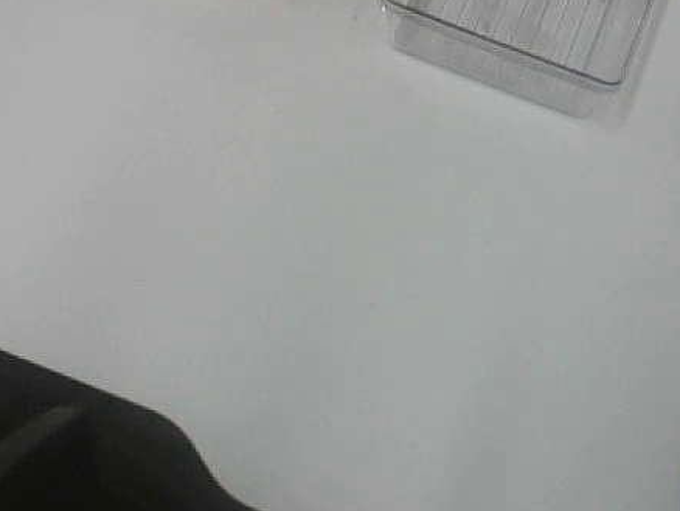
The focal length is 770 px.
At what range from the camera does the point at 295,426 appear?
39.1cm

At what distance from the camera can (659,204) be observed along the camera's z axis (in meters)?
0.411

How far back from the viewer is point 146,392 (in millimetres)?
396

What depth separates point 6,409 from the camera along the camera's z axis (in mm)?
392

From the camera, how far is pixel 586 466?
1.259ft

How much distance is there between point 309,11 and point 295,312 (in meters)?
0.168

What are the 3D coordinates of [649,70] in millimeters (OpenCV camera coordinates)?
(173, -104, 427)

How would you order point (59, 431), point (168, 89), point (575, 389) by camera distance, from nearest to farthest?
point (59, 431) < point (575, 389) < point (168, 89)

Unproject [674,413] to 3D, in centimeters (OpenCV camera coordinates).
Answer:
(17.1, 8.1, 38.8)

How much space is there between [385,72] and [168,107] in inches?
4.68

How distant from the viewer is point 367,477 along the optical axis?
1.262 ft

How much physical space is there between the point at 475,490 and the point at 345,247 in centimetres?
14.0

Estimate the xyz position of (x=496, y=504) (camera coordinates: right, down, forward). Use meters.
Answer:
(0.077, 0.123, 0.381)

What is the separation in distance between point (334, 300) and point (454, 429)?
90mm

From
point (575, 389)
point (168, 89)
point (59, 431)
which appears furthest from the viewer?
point (168, 89)

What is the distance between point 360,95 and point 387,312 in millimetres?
121

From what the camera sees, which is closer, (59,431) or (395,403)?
(59,431)

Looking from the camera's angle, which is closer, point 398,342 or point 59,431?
point 59,431

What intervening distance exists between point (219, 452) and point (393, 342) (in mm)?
102

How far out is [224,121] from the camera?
0.424m

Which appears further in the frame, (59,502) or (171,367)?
(171,367)

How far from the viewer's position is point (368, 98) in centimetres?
42.6

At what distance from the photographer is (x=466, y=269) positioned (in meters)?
0.406
